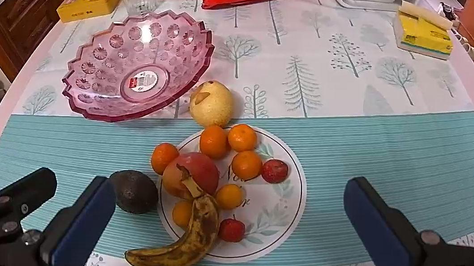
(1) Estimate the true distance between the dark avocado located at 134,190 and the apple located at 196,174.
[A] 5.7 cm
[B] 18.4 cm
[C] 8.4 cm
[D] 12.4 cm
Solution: [C] 8.4 cm
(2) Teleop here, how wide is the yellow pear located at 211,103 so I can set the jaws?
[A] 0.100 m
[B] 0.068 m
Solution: [B] 0.068 m
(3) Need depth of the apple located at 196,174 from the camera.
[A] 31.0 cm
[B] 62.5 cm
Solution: [A] 31.0 cm
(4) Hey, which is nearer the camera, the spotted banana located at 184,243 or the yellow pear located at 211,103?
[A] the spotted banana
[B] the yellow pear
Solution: [A] the spotted banana
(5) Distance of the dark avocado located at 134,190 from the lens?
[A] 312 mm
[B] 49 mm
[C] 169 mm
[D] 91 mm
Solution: [A] 312 mm
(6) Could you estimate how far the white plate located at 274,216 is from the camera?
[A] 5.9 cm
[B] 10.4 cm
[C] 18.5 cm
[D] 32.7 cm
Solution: [D] 32.7 cm
